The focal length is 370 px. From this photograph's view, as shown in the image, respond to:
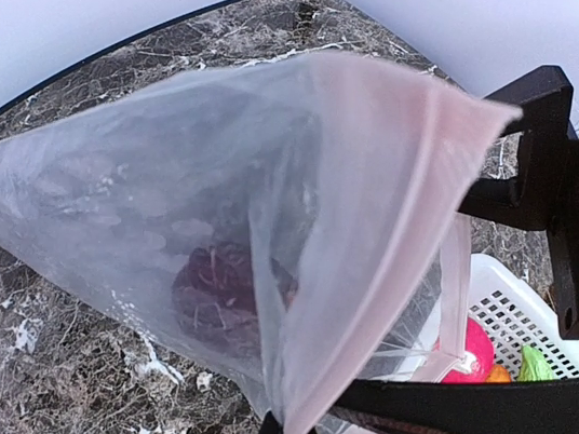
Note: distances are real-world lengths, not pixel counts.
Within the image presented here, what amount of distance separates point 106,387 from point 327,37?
21.66 inches

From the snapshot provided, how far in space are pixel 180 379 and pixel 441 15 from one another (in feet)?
2.286

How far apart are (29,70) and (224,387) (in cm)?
42.4

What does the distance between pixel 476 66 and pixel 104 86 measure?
0.622 metres

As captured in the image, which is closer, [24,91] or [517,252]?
[24,91]

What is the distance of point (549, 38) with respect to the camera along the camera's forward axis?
47.5 cm

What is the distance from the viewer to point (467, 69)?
61.3cm

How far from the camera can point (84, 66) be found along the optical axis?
39.0 cm

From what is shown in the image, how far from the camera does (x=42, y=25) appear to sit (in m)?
0.327

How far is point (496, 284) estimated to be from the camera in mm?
273

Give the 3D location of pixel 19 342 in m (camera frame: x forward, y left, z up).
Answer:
(0.239, 0.225, -0.104)

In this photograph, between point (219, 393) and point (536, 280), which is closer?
point (219, 393)

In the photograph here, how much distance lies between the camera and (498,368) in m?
0.292

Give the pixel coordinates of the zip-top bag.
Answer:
(214,206)

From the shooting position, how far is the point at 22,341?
0.241 metres

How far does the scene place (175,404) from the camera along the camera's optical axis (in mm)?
257

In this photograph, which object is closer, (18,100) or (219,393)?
(219,393)

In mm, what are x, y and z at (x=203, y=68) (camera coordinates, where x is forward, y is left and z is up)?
(434, 107, 188)
